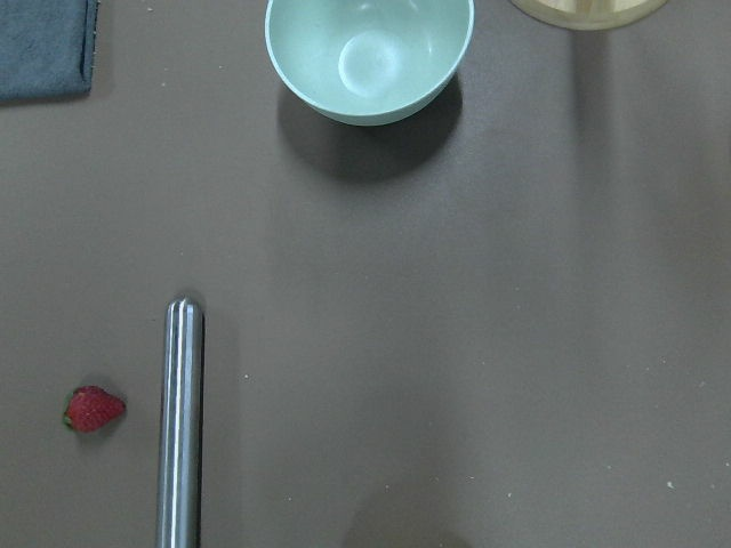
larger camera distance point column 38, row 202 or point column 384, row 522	point column 38, row 202
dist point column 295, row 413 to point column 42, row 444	0.18m
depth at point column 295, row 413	0.36m
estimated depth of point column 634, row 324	0.34m
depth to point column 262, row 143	0.39m
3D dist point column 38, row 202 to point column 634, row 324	0.44m
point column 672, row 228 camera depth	0.35m
